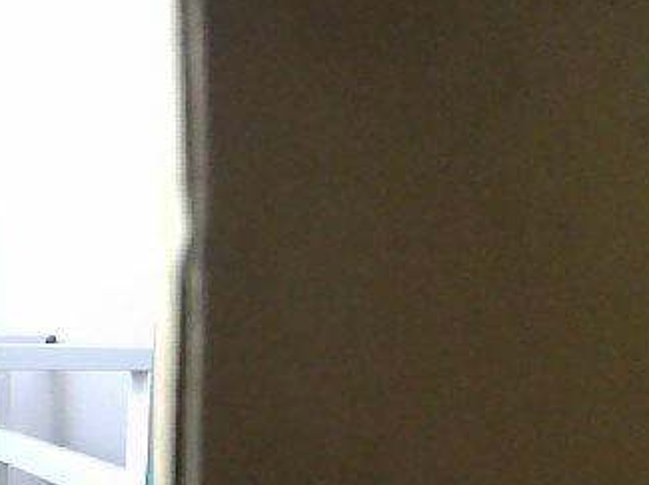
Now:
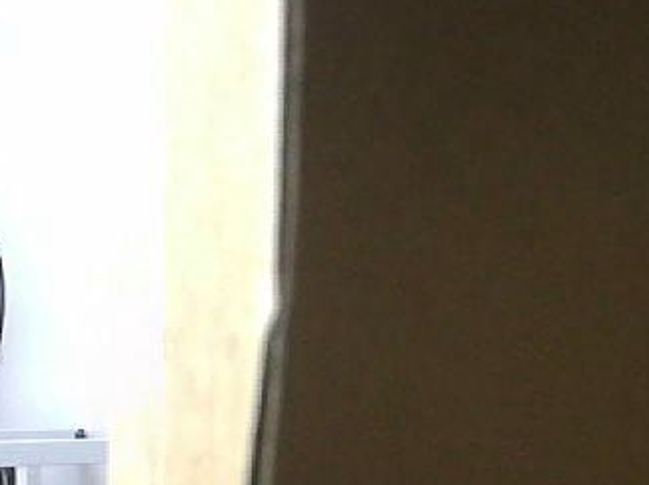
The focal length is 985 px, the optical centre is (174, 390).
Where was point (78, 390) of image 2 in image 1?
[50, 295]
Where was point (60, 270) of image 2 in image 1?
[33, 171]
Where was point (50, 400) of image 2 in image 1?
[21, 305]
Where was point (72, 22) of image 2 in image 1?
out of view
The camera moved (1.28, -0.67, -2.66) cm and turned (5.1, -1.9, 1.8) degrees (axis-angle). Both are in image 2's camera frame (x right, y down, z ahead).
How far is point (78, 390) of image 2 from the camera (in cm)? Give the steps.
In image 1: (50, 295)
Lens distortion: small
Corrected for the turn = (50, 295) rotated by (-5.1, 1.9, -1.8) degrees = (82, 387)
Disparity in x = 82 - 78 = 4 px, too small to triangulate
Depth ≈ 278.9 cm
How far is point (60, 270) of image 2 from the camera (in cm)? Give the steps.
In image 1: (33, 171)
Lens distortion: small
Corrected for the turn = (33, 171) rotated by (-5.1, 1.9, -1.8) degrees = (63, 266)
Disparity in y = 266 - 270 = -4 px, too small to triangulate
Depth ≈ 289.2 cm
